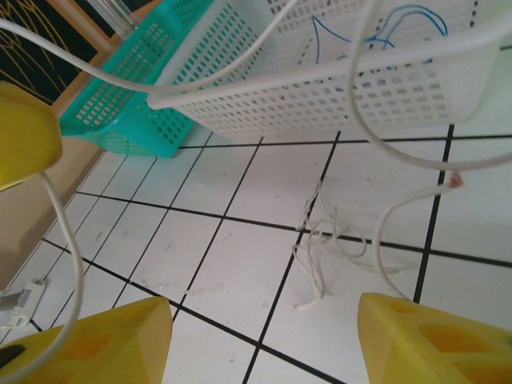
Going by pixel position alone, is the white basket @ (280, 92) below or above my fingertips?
above
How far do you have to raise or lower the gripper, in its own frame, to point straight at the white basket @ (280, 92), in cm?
up: 3.2 cm
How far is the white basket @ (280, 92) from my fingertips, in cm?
21.0 cm
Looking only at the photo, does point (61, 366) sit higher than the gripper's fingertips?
no
